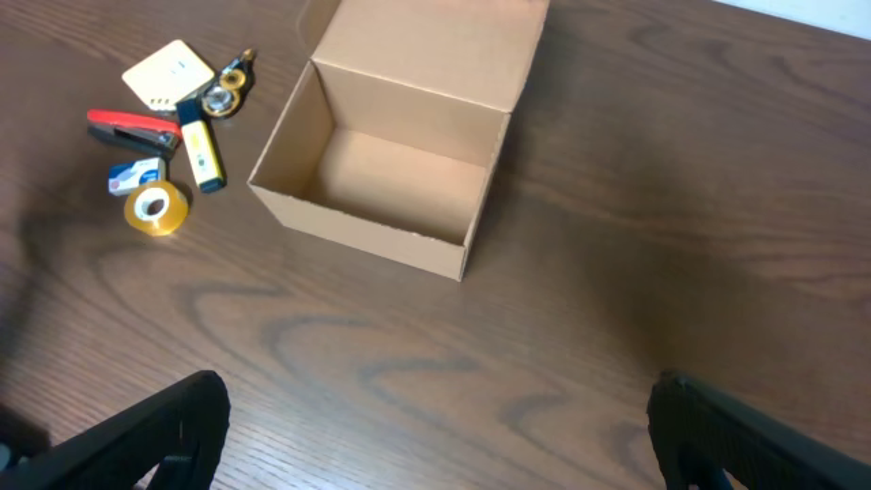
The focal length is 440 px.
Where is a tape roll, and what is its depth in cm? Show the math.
Position in the image: (155, 208)
Edges: (136, 189), (176, 229)
Span in the image = √((176 - 136)² + (229 - 189)²) = 57 px
Actual span ≈ 5.9 cm
Distance = focal length × actual span / span in the image = 440 × 5.9 / 57 = 45.5 cm
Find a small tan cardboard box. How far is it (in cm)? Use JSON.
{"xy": [373, 172], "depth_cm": 47.7}
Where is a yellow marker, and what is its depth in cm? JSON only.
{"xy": [195, 129], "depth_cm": 47.8}
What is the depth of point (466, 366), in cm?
41.0
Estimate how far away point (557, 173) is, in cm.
47.5
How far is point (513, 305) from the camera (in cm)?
42.9
